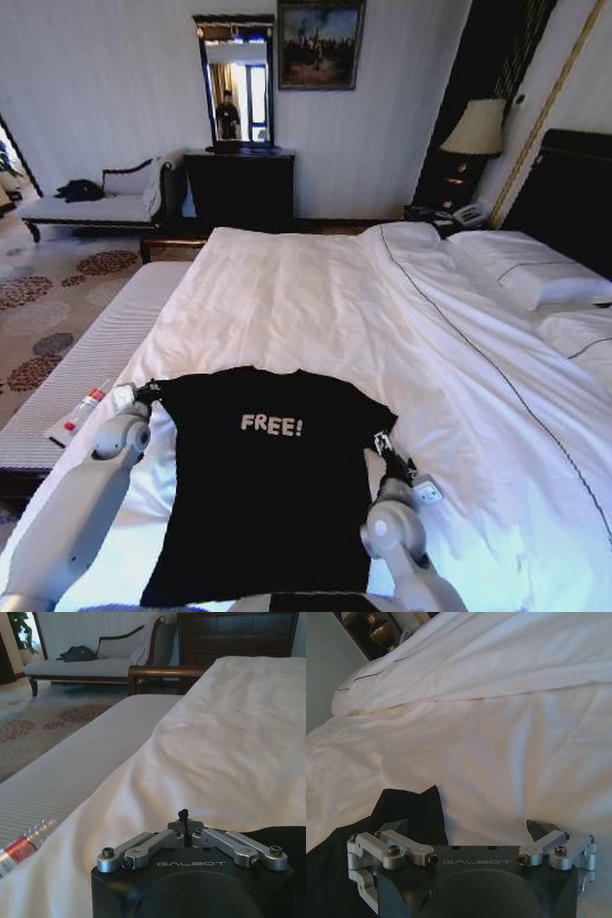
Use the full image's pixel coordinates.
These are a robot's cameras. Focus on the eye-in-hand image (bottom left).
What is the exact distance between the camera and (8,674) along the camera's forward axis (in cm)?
401.8

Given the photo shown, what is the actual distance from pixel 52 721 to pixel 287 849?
2.498 m

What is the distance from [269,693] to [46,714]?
94.17 inches

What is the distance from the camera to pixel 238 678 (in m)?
0.874

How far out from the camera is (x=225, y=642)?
251.5 cm

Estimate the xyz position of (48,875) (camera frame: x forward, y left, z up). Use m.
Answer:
(0.218, 0.089, -0.094)

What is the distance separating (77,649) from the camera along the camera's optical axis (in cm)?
327.9

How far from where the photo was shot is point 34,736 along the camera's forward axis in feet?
6.971

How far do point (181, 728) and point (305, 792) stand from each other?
0.905 ft

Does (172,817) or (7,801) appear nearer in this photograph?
(172,817)

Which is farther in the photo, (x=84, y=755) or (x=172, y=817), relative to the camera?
(x=84, y=755)

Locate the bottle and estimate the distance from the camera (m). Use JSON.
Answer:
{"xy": [9, 855], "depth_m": 0.391}

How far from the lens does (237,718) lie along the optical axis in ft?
1.753

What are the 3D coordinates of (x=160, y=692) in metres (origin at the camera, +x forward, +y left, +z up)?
(2.970, -0.090, 0.856)

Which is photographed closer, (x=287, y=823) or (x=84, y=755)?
(x=287, y=823)

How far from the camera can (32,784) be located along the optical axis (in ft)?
2.266

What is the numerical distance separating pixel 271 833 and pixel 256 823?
0.036 meters

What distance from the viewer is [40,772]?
29.42 inches
